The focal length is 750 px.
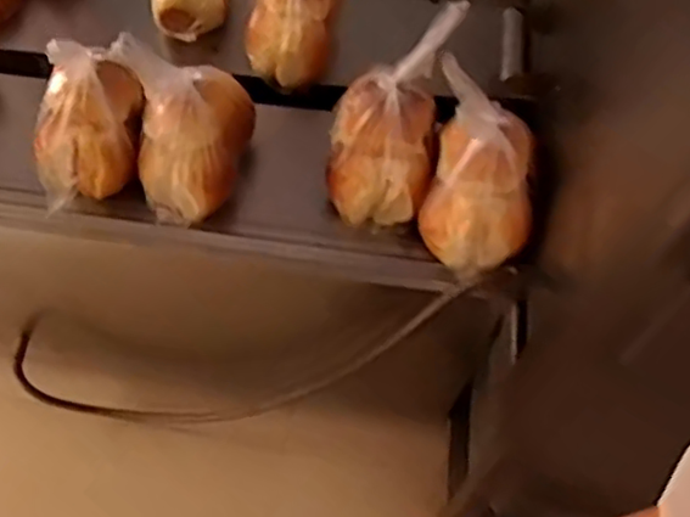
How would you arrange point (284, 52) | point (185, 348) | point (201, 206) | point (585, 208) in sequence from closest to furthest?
point (585, 208)
point (201, 206)
point (284, 52)
point (185, 348)

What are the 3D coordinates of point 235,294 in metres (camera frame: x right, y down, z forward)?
(-0.184, 0.062, 1.203)

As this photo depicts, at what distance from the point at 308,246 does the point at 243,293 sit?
16.3cm

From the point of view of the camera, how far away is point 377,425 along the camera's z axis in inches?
56.54

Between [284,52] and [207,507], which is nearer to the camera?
[284,52]

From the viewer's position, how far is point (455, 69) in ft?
2.957

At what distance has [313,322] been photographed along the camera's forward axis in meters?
1.207

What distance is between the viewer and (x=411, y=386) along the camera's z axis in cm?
137.3

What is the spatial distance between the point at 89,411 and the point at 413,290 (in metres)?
0.719

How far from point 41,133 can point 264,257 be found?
0.367 m

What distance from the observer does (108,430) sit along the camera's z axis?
4.603ft

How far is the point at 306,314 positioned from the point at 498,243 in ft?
1.078

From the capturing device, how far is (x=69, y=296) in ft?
4.101

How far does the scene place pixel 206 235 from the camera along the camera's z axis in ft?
3.601

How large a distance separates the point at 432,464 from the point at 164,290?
2.022 feet

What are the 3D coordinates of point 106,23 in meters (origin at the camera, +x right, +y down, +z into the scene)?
(-0.454, -0.438, 1.386)

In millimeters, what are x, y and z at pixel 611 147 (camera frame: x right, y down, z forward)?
(278, -115, 862)

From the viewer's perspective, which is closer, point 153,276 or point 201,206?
point 201,206

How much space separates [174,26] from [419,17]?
1.460ft

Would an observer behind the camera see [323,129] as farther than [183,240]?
Yes

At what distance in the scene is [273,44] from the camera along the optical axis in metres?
1.183

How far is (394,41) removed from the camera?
1.448 m

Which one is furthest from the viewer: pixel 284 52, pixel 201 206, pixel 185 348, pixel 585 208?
pixel 185 348
